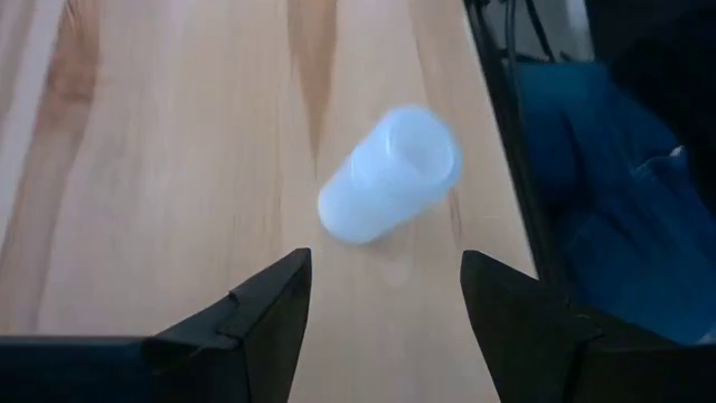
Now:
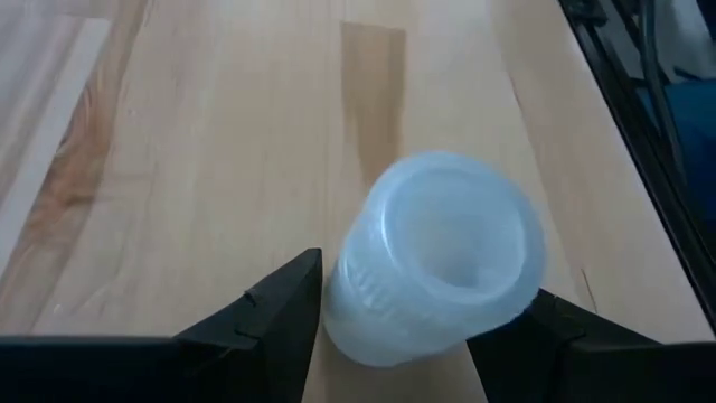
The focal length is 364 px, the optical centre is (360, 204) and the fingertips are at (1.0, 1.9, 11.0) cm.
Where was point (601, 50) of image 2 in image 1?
[482, 25]
